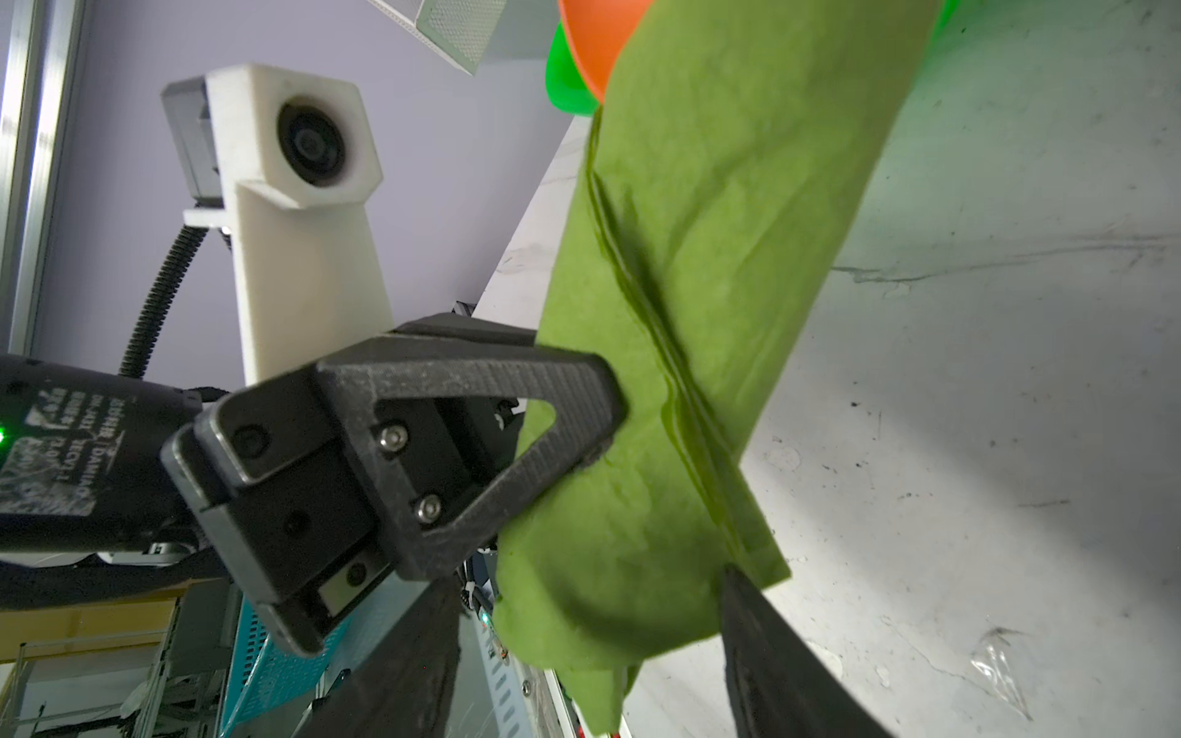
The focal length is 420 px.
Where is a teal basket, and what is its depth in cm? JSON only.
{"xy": [272, 674], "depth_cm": 53.2}
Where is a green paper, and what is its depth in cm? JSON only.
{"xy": [756, 93], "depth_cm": 5.9}
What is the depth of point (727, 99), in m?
0.061
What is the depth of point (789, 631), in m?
0.072
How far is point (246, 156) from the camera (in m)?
0.104
